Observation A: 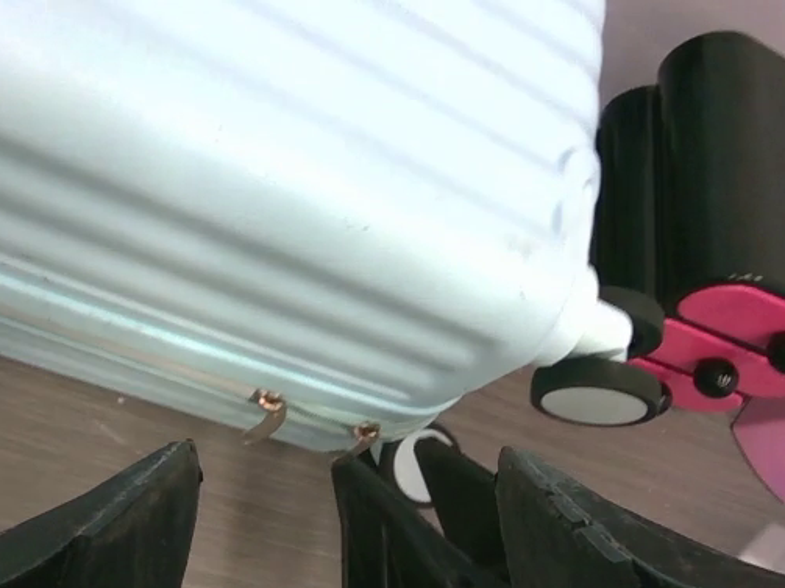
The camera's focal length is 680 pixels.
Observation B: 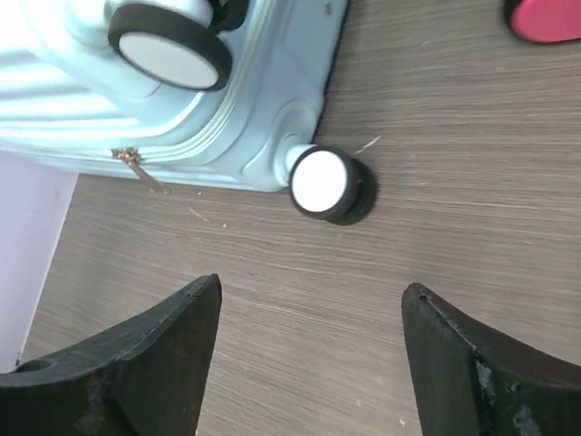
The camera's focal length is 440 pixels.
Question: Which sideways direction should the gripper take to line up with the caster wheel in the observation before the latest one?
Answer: right

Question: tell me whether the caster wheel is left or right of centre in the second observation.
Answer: left

